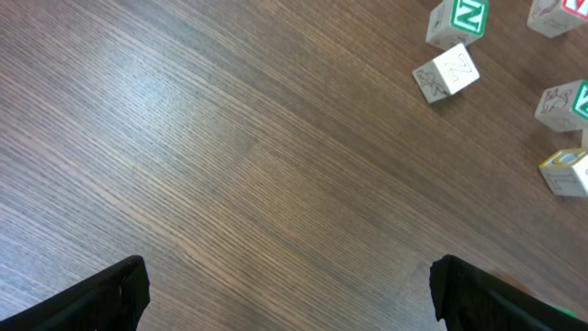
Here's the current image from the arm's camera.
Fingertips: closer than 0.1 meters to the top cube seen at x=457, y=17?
No
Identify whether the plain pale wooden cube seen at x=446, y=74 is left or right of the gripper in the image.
right
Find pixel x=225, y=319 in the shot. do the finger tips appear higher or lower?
Higher
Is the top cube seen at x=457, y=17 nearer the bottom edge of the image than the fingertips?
No
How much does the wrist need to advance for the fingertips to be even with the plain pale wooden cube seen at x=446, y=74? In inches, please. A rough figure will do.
6
